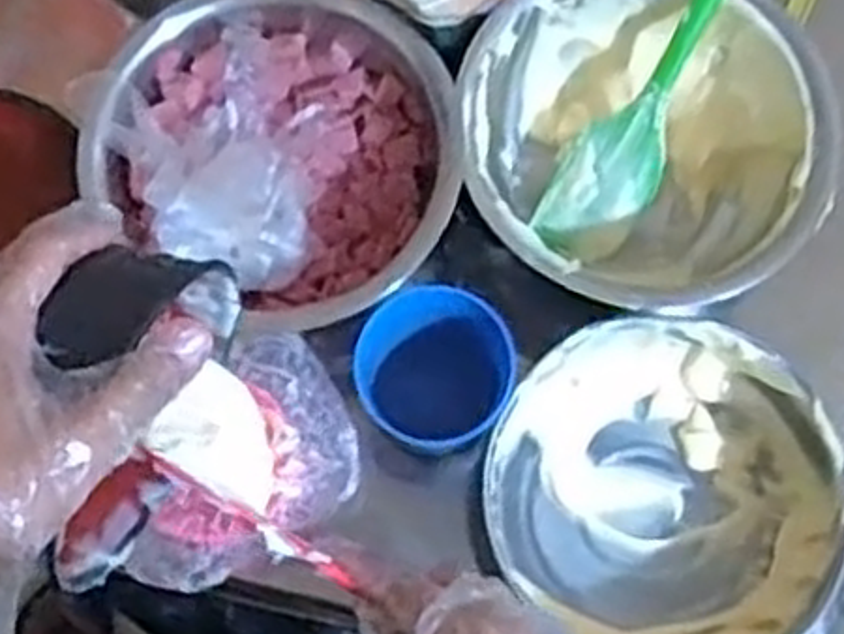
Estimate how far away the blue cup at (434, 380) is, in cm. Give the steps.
Edge pixels: (434, 283), (434, 457)
Real size ≈ 8.9 cm
Size in the image = 457 − 283 = 174 px
Focal length ≈ 1300 px
Distance from the camera = focal length × real size / size in the image = 1300 × 8.9 / 174 = 66.5 cm
